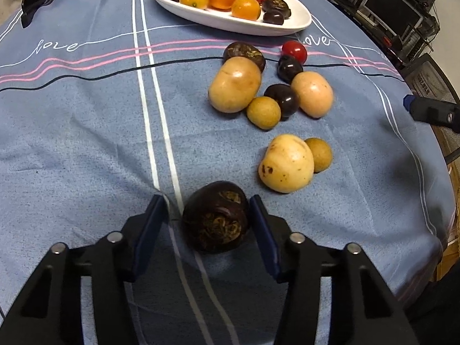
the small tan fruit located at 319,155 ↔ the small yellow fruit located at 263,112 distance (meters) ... 0.053
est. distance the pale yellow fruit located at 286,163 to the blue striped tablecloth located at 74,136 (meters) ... 0.151
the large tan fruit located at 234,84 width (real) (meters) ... 0.033
